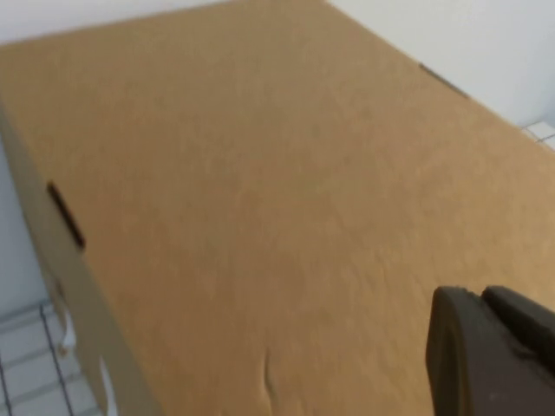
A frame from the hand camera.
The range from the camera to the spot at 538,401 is 0.074 m.
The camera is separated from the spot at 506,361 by 0.085 m.
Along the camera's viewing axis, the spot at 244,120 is 0.403 m out.
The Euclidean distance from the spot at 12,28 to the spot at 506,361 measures 0.467 m.
